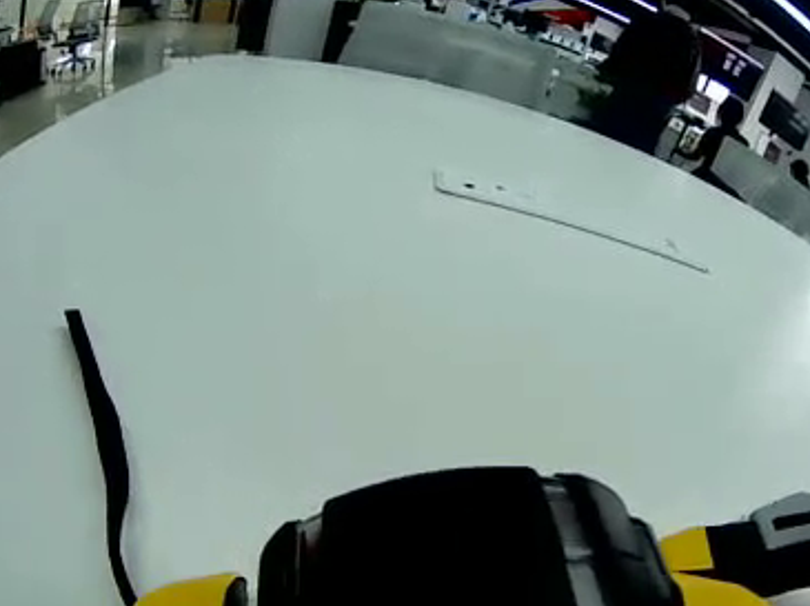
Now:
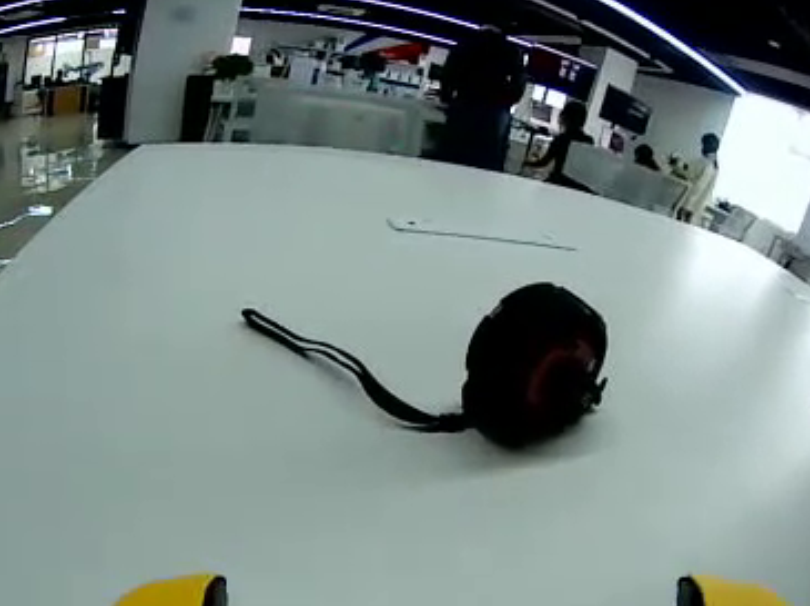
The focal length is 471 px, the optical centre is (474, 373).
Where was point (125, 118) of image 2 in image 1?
[267, 33]
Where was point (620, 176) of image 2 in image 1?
[771, 188]
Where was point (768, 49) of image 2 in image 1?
out of view
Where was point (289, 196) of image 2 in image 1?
[322, 126]
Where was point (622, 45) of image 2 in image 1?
[791, 53]
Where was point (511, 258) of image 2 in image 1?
[600, 266]
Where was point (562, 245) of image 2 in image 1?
[682, 259]
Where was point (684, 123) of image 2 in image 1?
out of view
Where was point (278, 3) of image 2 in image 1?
out of view
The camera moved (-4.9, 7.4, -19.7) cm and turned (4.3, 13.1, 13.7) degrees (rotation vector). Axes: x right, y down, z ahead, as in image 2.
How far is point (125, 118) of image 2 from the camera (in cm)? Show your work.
In image 1: (267, 33)
Lens distortion: too large to triangulate
Estimated depth ≈ 335.3 cm
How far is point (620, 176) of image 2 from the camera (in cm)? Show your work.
In image 1: (771, 188)
Lens distortion: too large to triangulate
Estimated depth ≈ 210.0 cm
